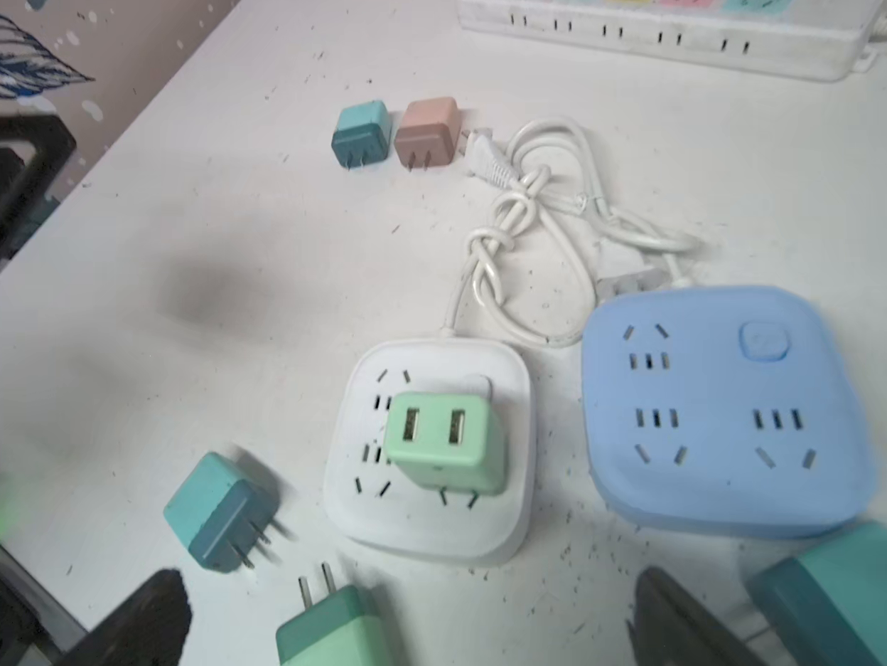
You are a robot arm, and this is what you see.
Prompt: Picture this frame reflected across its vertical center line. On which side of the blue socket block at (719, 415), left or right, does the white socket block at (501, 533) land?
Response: right

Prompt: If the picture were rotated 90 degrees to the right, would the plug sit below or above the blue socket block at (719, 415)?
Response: above

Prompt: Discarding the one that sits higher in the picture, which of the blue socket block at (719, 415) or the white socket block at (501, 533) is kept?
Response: the white socket block

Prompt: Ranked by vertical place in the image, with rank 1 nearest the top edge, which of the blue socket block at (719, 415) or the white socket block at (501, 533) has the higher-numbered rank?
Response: the white socket block

